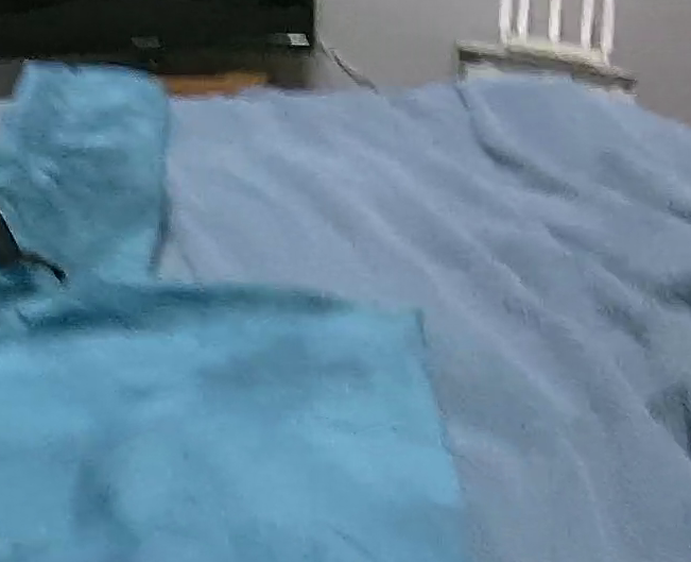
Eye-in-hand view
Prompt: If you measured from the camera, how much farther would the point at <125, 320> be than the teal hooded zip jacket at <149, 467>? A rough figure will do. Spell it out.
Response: Ten centimetres.

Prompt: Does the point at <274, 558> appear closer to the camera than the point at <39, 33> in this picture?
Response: Yes.

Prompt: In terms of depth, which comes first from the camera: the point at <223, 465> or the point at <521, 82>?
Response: The point at <223, 465>.

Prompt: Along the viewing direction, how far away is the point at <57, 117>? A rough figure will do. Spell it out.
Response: Forty-seven centimetres.

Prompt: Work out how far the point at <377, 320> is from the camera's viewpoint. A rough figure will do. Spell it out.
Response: Forty centimetres.

